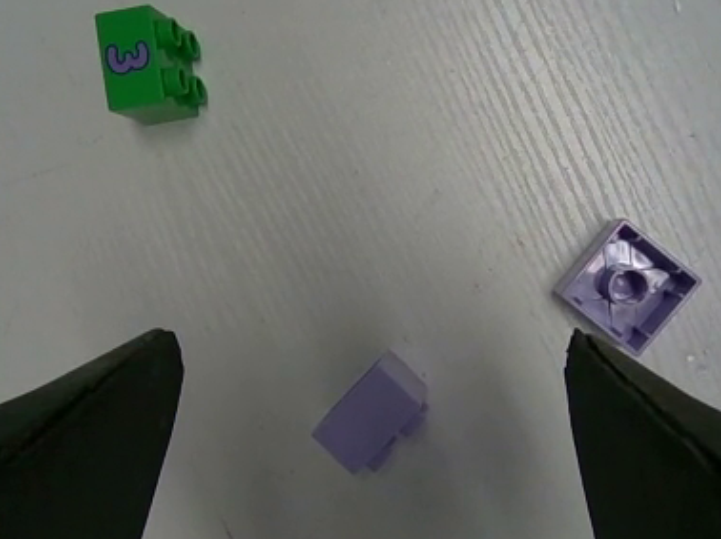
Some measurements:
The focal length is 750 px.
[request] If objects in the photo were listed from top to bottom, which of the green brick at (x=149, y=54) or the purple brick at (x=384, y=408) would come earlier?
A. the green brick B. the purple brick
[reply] A. the green brick
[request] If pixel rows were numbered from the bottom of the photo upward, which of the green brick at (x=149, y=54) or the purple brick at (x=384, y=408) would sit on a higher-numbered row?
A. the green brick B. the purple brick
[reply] A. the green brick
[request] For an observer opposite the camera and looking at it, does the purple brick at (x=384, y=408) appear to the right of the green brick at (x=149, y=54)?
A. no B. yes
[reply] A. no
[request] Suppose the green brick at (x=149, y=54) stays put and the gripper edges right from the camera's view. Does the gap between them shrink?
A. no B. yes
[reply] A. no
